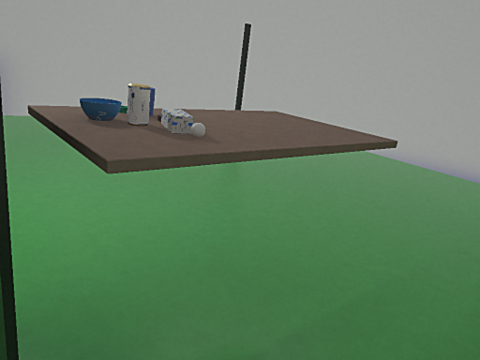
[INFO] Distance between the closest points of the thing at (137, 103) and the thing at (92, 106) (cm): 2.6
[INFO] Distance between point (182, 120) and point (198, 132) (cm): 7.3
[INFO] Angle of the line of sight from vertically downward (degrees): 73
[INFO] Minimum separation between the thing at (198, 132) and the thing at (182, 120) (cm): 2.1
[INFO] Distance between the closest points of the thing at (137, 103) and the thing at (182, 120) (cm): 4.6
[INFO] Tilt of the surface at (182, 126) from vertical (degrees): 0
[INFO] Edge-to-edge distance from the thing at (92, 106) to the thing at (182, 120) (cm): 12.6
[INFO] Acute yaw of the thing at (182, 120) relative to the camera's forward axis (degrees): 25
